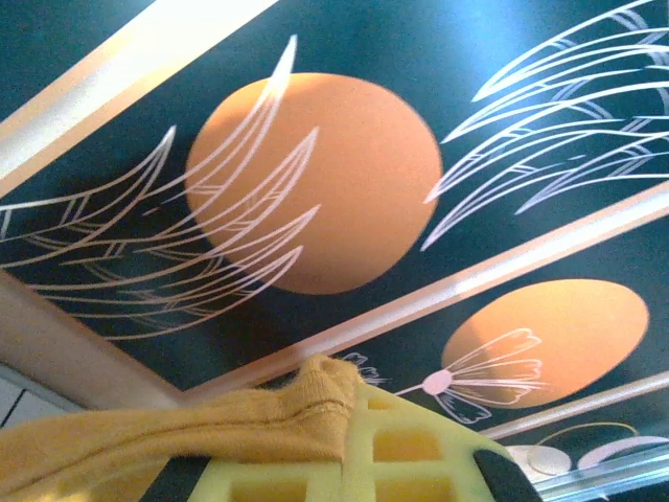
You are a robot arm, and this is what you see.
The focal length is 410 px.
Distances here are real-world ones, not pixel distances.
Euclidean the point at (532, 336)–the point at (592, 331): 7.8 centimetres
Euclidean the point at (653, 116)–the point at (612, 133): 3.4 centimetres
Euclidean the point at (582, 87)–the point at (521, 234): 14.6 centimetres
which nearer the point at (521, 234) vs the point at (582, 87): The point at (582, 87)
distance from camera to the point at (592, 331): 52.4 centimetres
